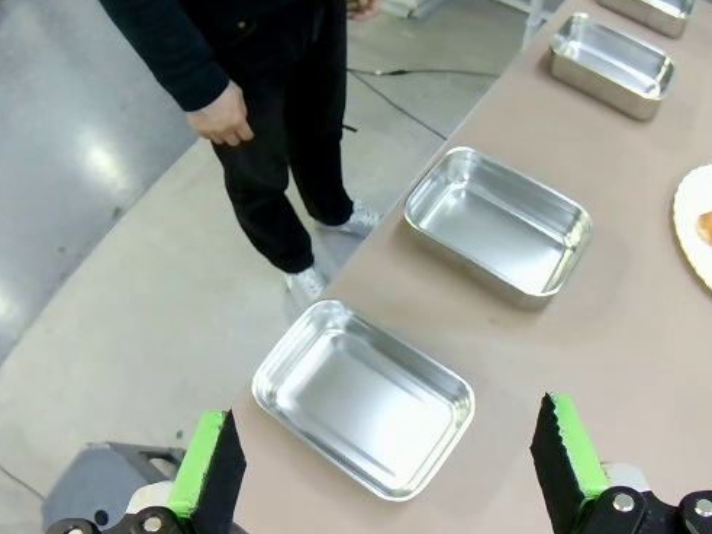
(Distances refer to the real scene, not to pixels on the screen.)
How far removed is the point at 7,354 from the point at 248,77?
4.618ft

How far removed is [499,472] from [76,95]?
2.430 m

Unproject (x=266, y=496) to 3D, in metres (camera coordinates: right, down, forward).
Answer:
(-0.086, 0.221, 0.469)

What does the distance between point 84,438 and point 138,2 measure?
1335mm

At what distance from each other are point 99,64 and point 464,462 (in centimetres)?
251.4

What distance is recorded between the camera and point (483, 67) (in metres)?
1.964

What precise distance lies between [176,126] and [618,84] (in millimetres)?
1736

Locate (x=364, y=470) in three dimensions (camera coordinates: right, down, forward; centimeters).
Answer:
(0.8, 19.0, 46.8)

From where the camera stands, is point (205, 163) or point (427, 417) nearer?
point (427, 417)

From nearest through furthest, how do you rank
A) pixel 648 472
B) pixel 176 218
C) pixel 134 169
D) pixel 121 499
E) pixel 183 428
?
pixel 648 472, pixel 121 499, pixel 183 428, pixel 176 218, pixel 134 169

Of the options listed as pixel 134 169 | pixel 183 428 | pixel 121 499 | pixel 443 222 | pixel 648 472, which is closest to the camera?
pixel 648 472

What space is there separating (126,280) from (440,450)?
1465mm

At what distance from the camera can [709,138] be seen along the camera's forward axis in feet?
2.100

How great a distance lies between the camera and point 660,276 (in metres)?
0.547

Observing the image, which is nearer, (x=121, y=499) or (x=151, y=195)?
(x=121, y=499)

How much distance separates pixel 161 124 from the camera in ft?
6.492

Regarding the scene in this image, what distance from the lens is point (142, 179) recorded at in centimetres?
185.0

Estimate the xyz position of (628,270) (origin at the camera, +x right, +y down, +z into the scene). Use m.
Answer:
(0.315, 0.003, 0.554)

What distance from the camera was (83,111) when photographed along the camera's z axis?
6.828 ft

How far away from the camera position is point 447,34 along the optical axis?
2075 mm

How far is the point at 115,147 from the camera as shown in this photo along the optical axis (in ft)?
6.386

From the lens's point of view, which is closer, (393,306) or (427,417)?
(427,417)

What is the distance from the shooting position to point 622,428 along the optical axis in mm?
472
